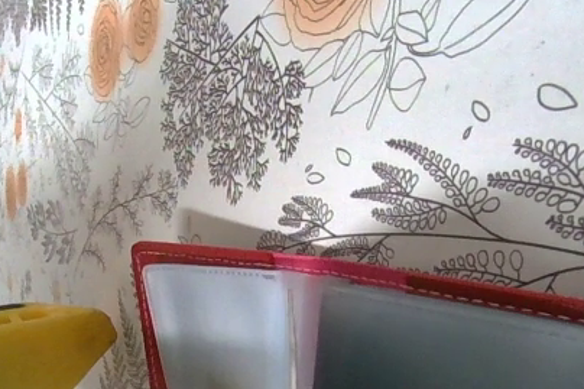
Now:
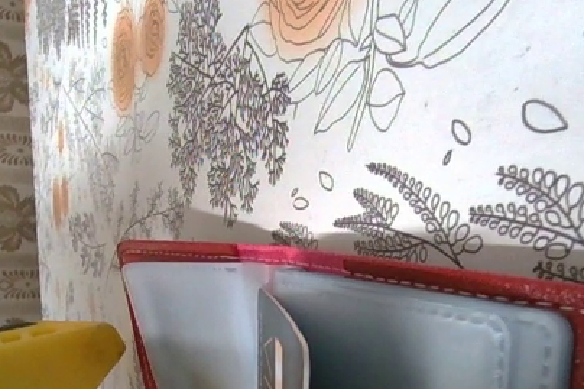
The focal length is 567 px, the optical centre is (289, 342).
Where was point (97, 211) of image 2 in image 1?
[66, 198]
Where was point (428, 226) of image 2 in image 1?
[448, 192]
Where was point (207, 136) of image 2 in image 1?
[208, 119]
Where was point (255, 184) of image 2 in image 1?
[263, 162]
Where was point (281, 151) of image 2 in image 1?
[294, 131]
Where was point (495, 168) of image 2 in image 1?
[512, 140]
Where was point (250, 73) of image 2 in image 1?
[261, 60]
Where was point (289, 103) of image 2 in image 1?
[304, 87]
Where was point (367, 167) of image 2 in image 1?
[387, 143]
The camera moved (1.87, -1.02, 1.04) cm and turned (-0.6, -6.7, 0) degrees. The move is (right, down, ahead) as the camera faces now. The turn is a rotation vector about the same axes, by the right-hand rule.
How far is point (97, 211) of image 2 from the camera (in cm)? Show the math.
Same point in image 1: (66, 198)
Lens distortion: small
Corrected for the turn = (66, 198) rotated by (0.6, 6.7, 0) degrees = (139, 197)
Shift in x = 139 - 97 = 42 px
Pixels from centre = 139 - 289 = -150 px
Depth = (focal length * move right - pixels from centre * move ahead) / shift = (567 * 1.87 - (-150) * 1.04) / 42 = (1060.29 - (-156)) / 42 = 1216.29 / 42 = 29.0 cm
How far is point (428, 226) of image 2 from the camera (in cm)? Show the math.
Same point in image 1: (448, 192)
Lens distortion: small
Corrected for the turn = (448, 192) rotated by (0.6, 6.7, 0) degrees = (523, 179)
Shift in x = 523 - 428 = 95 px
Pixels from centre = 523 - 289 = 234 px
Depth = (focal length * move right - pixels from centre * move ahead) / shift = (567 * 1.87 - 234 * 1.04) / 95 = (1060.29 - 243.36) / 95 = 816.93 / 95 = 8.6 cm
